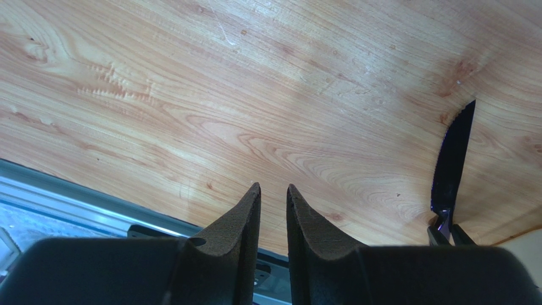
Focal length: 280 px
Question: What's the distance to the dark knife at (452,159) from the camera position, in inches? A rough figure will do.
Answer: 8

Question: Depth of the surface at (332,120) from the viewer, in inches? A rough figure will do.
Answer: 8

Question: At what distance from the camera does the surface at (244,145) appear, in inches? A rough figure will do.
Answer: 9

